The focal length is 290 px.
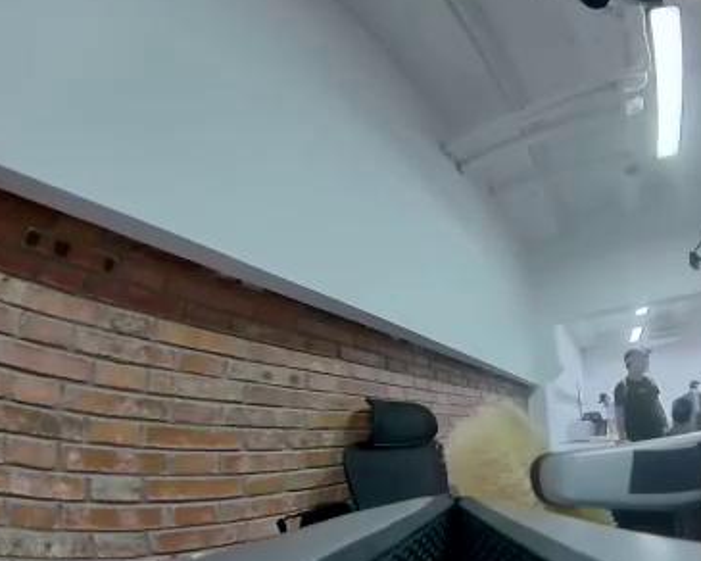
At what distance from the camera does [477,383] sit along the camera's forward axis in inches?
65.86

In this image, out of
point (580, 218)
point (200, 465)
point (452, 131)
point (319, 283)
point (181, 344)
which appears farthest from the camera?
point (580, 218)

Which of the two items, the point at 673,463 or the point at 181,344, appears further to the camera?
the point at 181,344

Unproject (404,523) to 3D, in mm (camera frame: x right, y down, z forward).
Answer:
(12, 75, 69)

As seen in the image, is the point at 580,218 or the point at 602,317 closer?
the point at 602,317

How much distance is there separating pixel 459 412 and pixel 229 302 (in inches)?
51.25

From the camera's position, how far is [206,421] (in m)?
0.674

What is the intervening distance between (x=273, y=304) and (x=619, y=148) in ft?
9.436

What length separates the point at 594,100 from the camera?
1.295 m

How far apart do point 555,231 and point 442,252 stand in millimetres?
2271

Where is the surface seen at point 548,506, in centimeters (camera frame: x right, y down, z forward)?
(8.6, 10.3, 8.5)

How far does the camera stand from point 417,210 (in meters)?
1.454

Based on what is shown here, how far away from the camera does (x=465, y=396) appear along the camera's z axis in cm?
152.9

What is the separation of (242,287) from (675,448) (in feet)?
3.059

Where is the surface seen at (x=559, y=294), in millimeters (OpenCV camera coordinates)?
(2197, 56, 2574)

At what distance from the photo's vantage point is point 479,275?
1810mm

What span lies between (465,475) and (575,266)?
3.387 meters

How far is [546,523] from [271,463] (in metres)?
0.844

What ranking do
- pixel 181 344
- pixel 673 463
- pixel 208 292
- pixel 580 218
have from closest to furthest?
1. pixel 673 463
2. pixel 181 344
3. pixel 208 292
4. pixel 580 218

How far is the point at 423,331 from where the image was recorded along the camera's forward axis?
1.180m

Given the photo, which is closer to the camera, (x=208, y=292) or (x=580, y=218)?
(x=208, y=292)

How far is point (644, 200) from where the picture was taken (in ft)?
7.000

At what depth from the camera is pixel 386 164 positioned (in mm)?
1366
